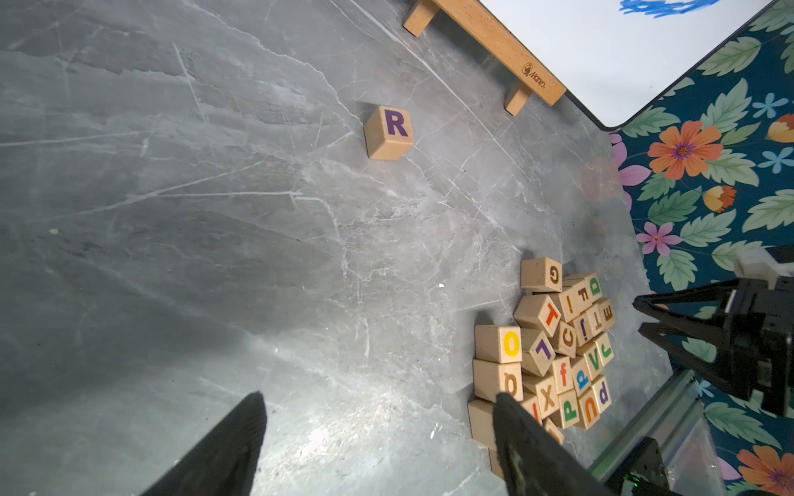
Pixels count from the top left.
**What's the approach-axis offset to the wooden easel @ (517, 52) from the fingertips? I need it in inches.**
Looks like 11.1 in.

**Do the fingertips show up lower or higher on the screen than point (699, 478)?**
The fingertips are higher in the frame.

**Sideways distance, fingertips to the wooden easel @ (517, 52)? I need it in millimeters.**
About 139 mm right, I think.

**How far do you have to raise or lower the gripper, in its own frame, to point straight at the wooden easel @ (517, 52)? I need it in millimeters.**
It's 129 mm up.

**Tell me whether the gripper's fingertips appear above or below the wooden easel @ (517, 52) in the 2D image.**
In the 2D image, the gripper's fingertips are below the wooden easel @ (517, 52).

